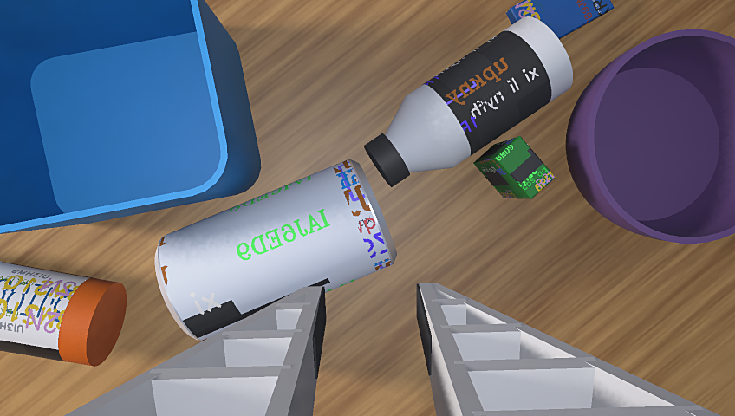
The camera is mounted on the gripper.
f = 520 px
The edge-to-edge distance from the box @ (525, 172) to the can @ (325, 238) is 7.0 centimetres.
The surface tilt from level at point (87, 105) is 0 degrees.
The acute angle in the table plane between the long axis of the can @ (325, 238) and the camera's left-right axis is 23 degrees.
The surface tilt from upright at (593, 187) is 1 degree.
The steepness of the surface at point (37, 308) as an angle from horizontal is 22 degrees.
